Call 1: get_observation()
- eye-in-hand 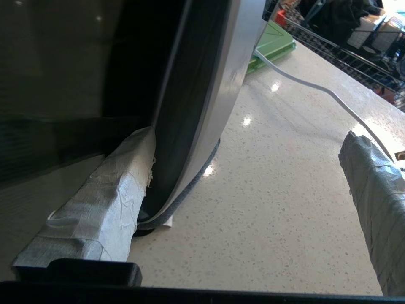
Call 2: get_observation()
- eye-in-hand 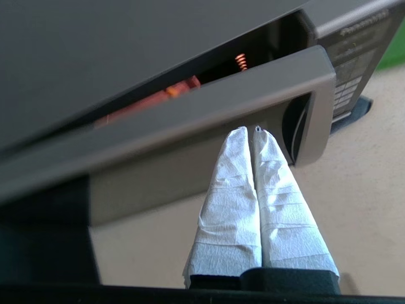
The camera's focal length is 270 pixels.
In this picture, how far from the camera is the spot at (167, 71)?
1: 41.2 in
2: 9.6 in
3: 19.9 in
2: 9.6 in
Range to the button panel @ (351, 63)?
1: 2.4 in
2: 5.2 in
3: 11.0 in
3: 11.0 in
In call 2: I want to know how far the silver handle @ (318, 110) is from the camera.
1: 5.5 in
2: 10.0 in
2: 10.0 in
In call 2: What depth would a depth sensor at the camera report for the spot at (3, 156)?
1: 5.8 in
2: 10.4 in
2: 10.4 in
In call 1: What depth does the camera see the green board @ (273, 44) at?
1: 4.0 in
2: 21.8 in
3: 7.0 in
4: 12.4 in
2: 21.8 in
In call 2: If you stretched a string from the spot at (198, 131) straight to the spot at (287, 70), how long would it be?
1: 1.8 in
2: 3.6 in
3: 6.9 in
2: 3.6 in
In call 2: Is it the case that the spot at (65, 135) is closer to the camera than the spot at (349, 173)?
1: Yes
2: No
1: Yes
